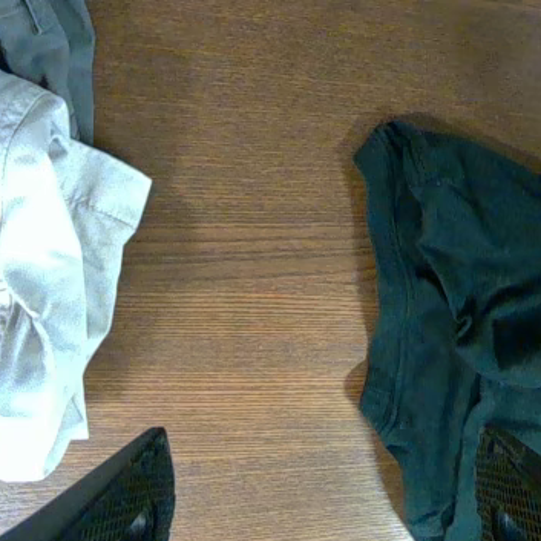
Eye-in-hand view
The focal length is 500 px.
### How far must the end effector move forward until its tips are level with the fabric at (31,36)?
16.6 cm

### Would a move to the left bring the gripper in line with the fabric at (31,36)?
Yes

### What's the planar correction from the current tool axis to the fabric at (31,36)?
Left 12.8 cm / up 7.2 cm

